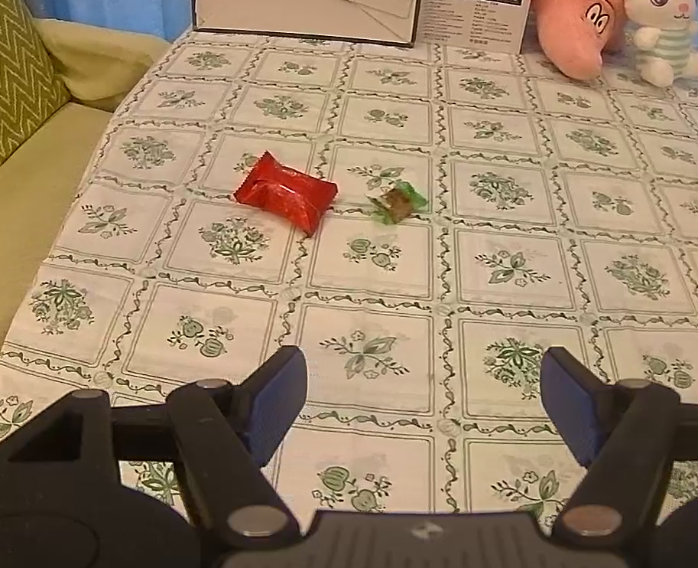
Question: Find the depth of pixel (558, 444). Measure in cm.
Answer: Estimated at 30.8 cm.

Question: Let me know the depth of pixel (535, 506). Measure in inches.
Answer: It's roughly 11.1 in from the lens.

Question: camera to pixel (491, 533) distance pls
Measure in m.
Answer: That's 0.061 m.

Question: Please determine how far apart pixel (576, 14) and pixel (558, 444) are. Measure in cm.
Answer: Somewhere around 52.6 cm.

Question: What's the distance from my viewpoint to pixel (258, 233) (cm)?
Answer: Depth: 41.7 cm.

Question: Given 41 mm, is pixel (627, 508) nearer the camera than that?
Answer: no

